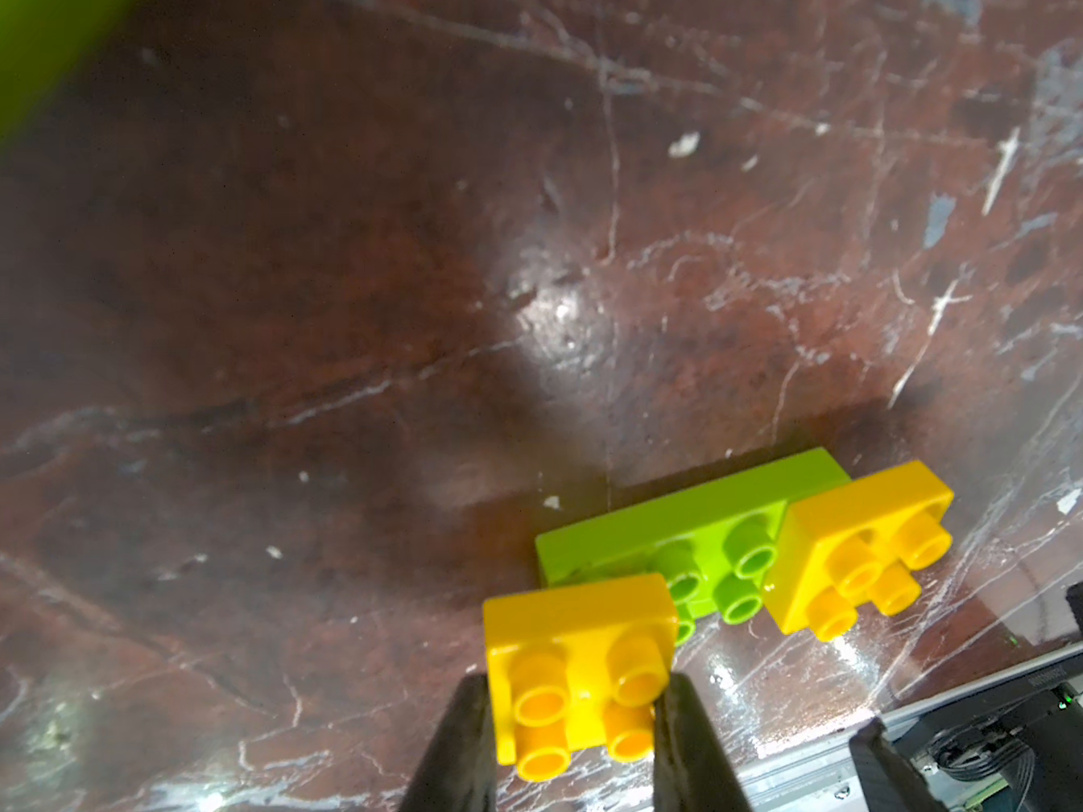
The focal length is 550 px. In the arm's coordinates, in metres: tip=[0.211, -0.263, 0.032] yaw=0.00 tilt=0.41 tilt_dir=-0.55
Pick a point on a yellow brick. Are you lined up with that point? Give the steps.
Yellow brick: pixel (580, 660)
Where the gripper would land: (540, 590)
Offset right in the image ~ 0.000 m
Offset up in the image ~ 0.015 m (measured in the arm's xy plane; from this camera angle, the point appears below the landing spot)
Image right, in the arm's axes = (cos(yaw), sin(yaw)) = (cos(0.00), sin(0.00)) = (1.000, 0.000)
Image up, in the arm's axes = (-sin(yaw), cos(yaw)) = (0.000, 1.000)
Move = offset right * image right + offset up * image up = 0.000 * (1.000, 0.000) + 0.015 * (0.000, 1.000) = (0.000, 0.015) m
Target = tip + move = (0.211, -0.263) + (0.000, 0.015) = (0.211, -0.248) m
Length of the move = sqrt(0.000**2 + 0.015**2) = 0.015 m
Lined up (within 0.02 m)? 0.015 < 0.02, so yes
